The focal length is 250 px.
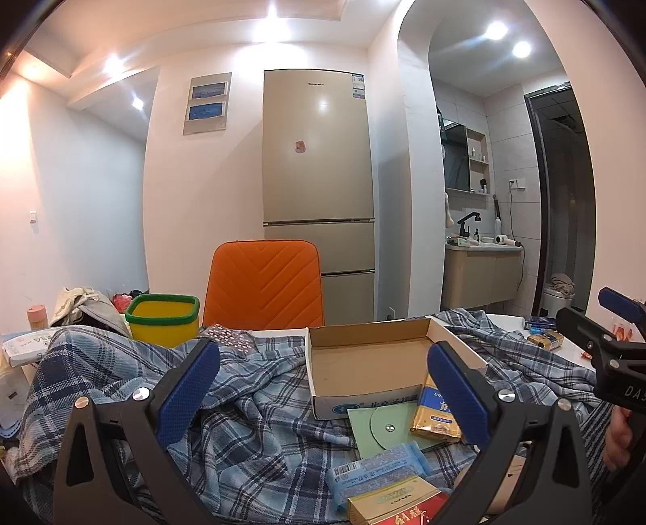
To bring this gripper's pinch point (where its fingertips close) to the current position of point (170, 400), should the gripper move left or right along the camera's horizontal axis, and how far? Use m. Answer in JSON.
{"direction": "left", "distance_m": 0.050}

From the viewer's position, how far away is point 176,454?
14.4cm

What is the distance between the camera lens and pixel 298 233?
1.10 m

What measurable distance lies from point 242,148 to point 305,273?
119.2 cm

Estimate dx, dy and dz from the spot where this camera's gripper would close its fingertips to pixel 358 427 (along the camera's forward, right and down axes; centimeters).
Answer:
(8.3, 3.7, 12.5)

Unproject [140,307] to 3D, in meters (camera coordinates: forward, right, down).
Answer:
(0.374, -0.342, 0.072)

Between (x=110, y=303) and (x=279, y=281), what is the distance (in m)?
0.46

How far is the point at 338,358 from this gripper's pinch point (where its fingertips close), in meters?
0.28

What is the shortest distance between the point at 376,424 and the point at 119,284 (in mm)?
3331

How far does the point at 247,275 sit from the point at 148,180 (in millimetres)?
1340

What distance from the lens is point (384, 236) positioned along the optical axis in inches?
64.44

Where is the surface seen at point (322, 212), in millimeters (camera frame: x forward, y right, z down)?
(1101, 4, -257)

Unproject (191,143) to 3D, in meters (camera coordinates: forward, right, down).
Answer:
(1.361, -0.887, -0.861)

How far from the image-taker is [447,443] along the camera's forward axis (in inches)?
7.48

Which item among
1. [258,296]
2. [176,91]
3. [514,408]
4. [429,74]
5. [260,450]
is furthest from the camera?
[176,91]

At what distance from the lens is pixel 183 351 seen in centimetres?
32.5

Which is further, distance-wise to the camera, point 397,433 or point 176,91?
point 176,91

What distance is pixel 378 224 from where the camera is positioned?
1723 millimetres

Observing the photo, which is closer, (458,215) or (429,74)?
(429,74)

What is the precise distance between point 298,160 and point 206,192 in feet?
2.51

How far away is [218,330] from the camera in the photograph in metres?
0.42

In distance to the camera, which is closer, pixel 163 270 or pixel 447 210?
pixel 447 210

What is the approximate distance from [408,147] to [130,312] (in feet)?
4.62

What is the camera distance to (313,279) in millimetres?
693

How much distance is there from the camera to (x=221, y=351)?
1.142ft

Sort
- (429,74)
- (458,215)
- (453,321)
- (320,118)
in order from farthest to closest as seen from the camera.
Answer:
(458,215)
(429,74)
(320,118)
(453,321)

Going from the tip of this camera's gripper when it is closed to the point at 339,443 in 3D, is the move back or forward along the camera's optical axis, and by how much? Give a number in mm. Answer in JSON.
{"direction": "forward", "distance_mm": 71}
